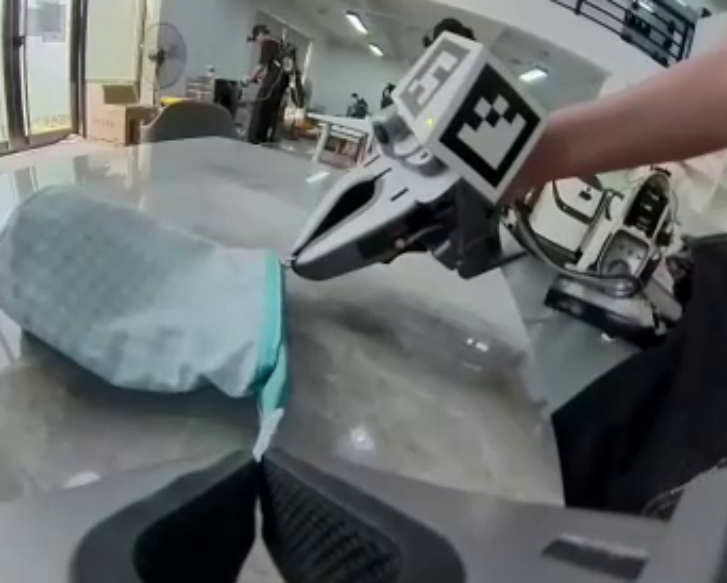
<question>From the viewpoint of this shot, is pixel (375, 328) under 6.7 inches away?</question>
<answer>Nope.</answer>
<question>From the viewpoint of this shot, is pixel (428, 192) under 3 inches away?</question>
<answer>Nope.</answer>
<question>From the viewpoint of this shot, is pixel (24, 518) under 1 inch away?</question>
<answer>Nope.</answer>
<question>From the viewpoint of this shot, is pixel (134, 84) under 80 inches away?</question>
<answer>Nope.</answer>
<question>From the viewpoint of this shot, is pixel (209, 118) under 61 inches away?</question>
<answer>Yep.</answer>
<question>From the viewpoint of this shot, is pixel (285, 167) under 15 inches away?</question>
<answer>Nope.</answer>
